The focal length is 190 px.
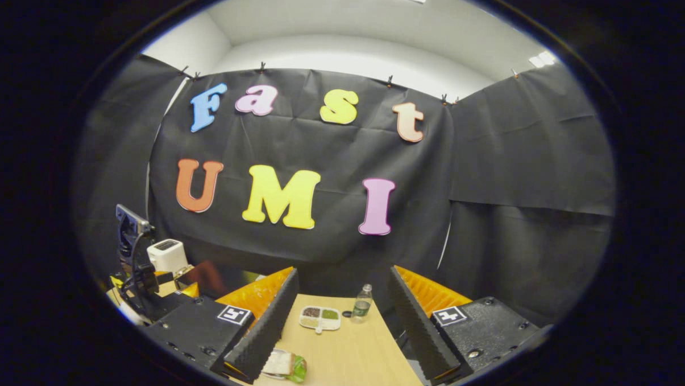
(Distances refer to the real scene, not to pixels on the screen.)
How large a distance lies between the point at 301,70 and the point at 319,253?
1.16 metres

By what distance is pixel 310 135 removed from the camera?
83.3 centimetres

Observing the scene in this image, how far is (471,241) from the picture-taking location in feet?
2.23

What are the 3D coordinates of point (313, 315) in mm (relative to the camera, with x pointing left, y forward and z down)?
(114, 556, 543)

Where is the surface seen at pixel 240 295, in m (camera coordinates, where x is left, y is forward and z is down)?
(0.065, 0.084, 0.073)

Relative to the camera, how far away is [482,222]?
648 mm

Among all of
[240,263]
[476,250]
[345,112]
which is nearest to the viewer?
[476,250]

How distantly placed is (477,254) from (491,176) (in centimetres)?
40.8

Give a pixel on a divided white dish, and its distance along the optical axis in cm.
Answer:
(319, 318), 54.2 cm

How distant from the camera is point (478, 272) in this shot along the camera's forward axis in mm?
565

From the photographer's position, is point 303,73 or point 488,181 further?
point 303,73

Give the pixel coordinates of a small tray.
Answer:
(273, 376)

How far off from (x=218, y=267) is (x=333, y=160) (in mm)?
735

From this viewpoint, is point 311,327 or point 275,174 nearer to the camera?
point 311,327

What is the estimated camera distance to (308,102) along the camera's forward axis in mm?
840

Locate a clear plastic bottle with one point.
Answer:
(362, 303)

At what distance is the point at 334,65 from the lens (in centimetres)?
88.3

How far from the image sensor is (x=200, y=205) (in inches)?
27.82

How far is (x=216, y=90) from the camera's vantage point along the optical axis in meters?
0.71

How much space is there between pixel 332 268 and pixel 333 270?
0.01 metres
